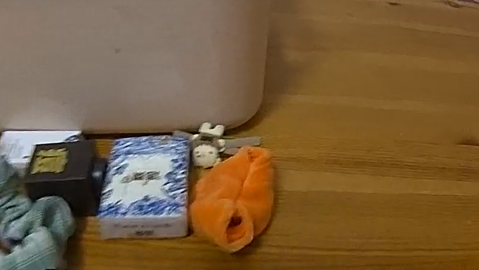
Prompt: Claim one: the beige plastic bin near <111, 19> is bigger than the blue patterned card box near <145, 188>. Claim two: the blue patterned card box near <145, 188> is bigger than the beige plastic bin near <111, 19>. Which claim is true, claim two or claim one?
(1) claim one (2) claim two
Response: (1)

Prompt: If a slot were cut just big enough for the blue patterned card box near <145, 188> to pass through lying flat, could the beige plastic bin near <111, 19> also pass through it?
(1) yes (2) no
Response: (2)

